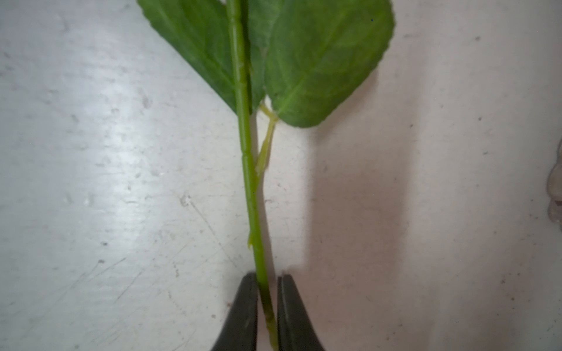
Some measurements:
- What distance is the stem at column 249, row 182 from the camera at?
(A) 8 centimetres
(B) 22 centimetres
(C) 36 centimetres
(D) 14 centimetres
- (A)
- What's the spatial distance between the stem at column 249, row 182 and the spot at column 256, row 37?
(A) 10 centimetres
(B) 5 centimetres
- (B)
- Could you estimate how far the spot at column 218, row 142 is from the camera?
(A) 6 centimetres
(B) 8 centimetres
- (B)
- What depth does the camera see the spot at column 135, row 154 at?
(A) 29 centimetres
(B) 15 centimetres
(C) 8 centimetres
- (C)
